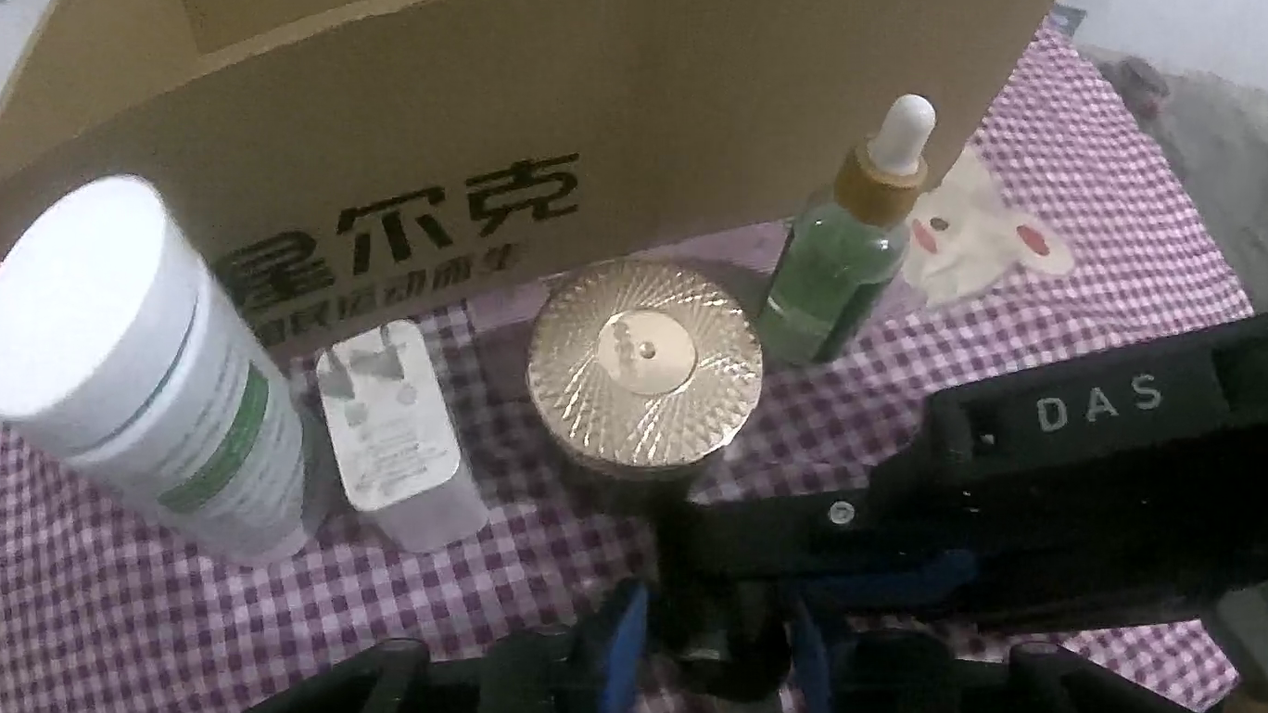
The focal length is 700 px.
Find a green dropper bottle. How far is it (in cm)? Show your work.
Position in the image: (854, 247)
Edge pixels: (810, 204), (902, 264)
Span in pixels = √((902 − 810)² + (264 − 204)²) = 110 px
True span ≈ 2.8 cm
Distance from the camera = focal length × true span ÷ span in pixels = 700 × 2.8 ÷ 110 = 17.8 cm
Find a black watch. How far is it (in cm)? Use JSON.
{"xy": [729, 655], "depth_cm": 14.4}
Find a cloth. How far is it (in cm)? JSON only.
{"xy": [163, 617], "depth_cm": 14.4}
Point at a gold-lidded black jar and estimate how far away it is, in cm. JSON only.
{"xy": [645, 386], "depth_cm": 15.4}
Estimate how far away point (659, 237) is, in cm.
21.2
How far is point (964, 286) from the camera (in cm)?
23.7
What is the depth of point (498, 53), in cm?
12.2
